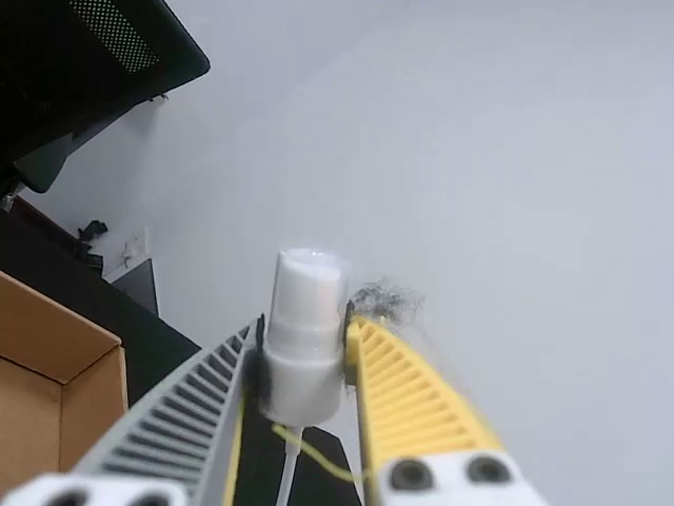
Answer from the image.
When you look at this picture and think about how far things are from the camera, which would you say is nearer, pixel (x=310, y=201) or pixel (x=272, y=438)?
The nearer one is pixel (x=272, y=438).
Which one is deeper in the image, pixel (x=541, y=345) or pixel (x=106, y=315)?
Farther: pixel (x=541, y=345)
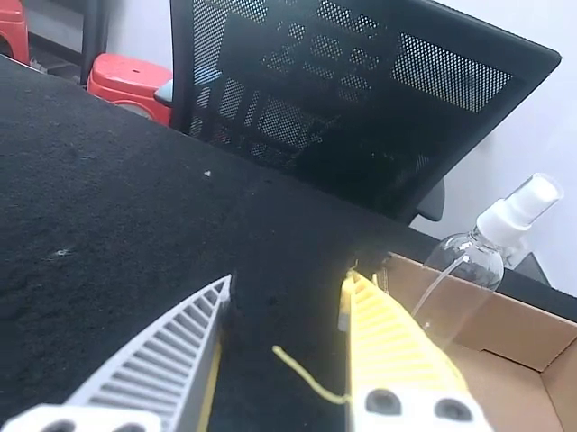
When you look at this picture and think about how far things are from the camera, which would you say is nearer, pixel (x=382, y=244) or pixel (x=268, y=146)?
The nearer one is pixel (x=382, y=244).
Which one is deeper in the image, pixel (x=47, y=403) or pixel (x=407, y=392)?
Farther: pixel (x=47, y=403)
